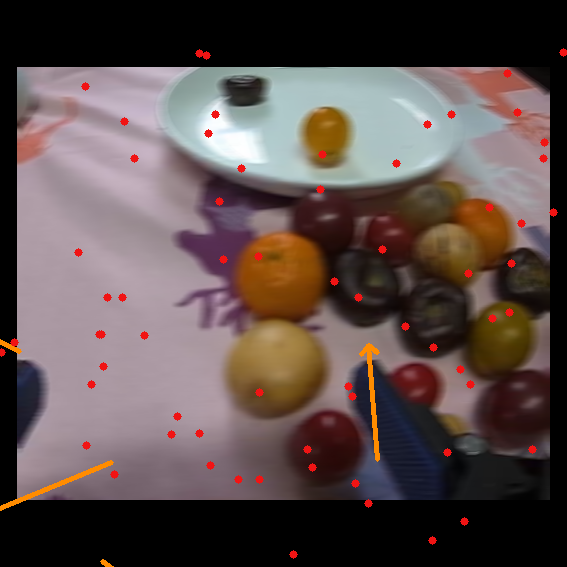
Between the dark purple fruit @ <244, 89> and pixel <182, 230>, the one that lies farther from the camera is the dark purple fruit @ <244, 89>.
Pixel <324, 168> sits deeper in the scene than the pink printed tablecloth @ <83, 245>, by 49 mm.
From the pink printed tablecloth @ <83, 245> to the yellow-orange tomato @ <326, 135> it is 185 mm.
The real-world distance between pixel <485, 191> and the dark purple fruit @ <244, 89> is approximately 228 mm.
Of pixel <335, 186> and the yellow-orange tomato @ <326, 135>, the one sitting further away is the yellow-orange tomato @ <326, 135>.
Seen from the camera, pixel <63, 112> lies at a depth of 338 mm.
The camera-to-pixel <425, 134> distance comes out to 306 mm.
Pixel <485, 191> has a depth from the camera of 281 mm.
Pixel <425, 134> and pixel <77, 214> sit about 294 mm from each other.
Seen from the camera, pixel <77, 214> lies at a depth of 245 mm.
